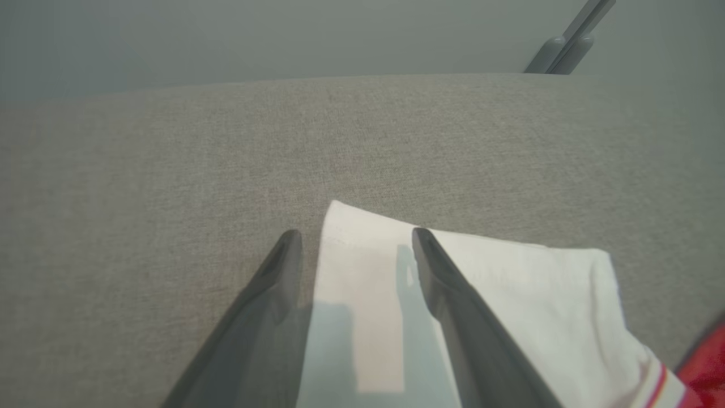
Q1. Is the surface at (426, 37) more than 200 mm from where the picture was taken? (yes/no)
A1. Yes.

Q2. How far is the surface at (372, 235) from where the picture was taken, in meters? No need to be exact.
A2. 0.12 m.

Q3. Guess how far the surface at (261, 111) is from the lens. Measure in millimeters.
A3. 149 mm.

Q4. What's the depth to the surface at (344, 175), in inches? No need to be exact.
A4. 5 in.

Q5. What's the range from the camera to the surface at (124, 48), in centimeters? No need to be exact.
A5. 33 cm.

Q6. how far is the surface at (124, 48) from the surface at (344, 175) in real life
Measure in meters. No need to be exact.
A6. 0.40 m.

